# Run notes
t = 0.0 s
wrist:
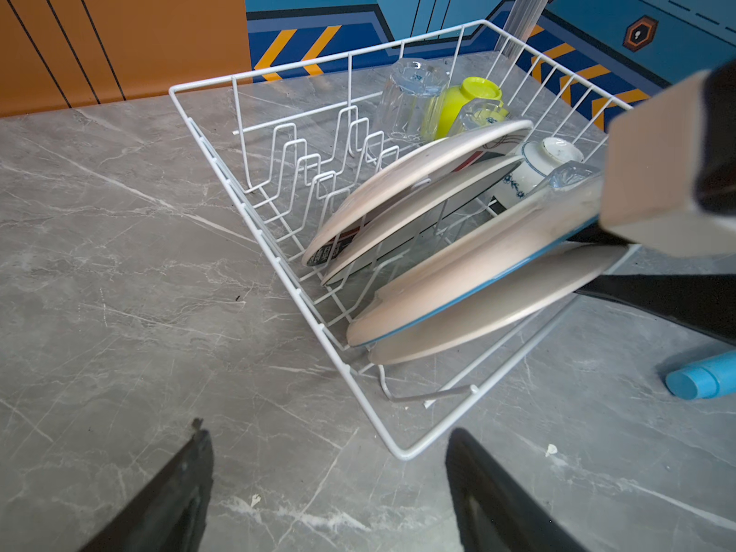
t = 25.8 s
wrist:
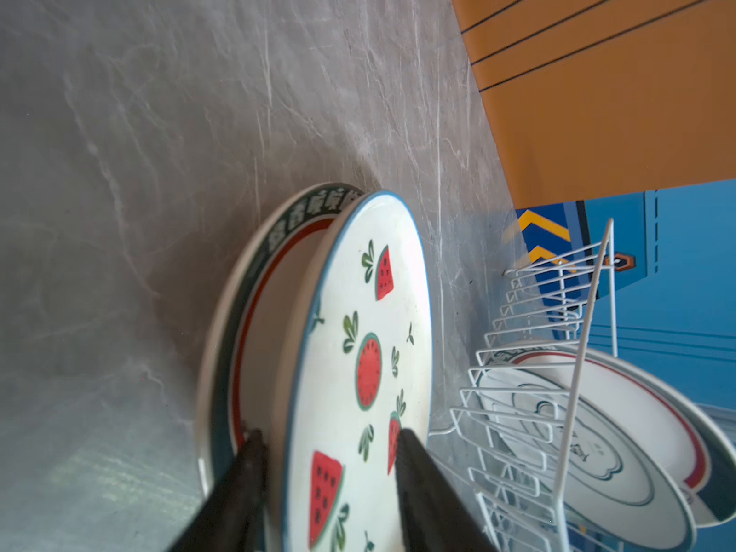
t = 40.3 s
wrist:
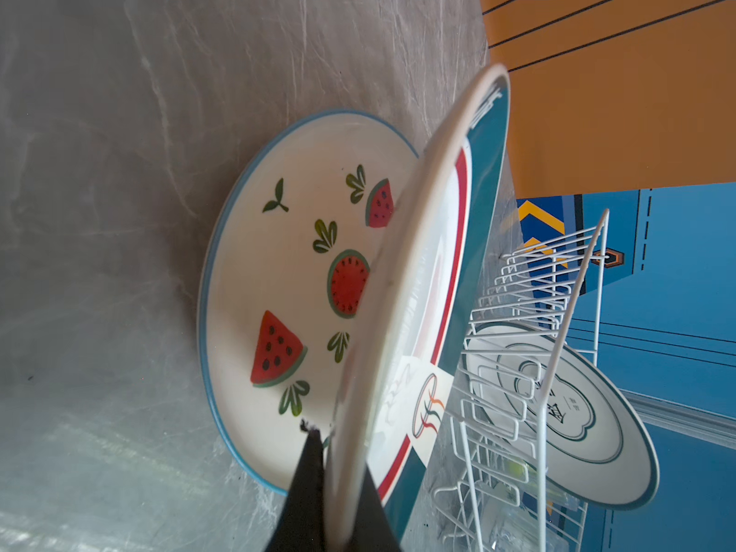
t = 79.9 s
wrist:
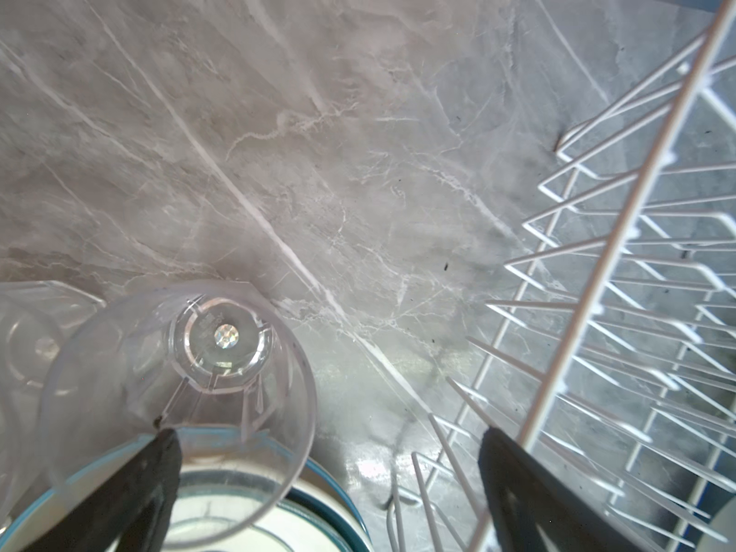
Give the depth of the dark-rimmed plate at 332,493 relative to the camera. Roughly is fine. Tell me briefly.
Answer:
16 cm or so.
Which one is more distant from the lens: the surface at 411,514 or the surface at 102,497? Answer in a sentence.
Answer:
The surface at 411,514 is deeper.
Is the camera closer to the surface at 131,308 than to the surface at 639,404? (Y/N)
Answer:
Y
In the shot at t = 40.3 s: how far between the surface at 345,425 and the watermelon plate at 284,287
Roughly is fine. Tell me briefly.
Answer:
Straight line: 10 cm.
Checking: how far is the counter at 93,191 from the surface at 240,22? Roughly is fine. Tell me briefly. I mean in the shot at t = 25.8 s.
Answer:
Close to 11 cm.
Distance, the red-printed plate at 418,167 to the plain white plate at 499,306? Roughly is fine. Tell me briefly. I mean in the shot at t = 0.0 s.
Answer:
About 9 cm.
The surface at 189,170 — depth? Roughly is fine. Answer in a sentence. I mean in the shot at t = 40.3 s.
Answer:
The camera is 13 cm from the surface at 189,170.
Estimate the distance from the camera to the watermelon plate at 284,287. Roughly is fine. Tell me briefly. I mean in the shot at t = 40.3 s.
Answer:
Close to 15 cm.
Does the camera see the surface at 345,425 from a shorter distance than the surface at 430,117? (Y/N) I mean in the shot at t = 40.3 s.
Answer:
Y
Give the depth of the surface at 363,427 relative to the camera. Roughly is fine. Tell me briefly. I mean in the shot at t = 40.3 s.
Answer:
Approximately 6 cm.
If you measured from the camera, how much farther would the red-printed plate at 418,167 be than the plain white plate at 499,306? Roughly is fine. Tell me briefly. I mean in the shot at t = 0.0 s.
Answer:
4 cm more distance.
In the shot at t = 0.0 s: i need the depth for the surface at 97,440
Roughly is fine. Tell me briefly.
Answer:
Roughly 21 cm from the viewpoint.
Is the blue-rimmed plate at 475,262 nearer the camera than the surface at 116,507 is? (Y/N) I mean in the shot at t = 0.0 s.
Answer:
Y
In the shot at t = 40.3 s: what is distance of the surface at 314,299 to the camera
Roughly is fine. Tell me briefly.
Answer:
Approximately 17 cm.
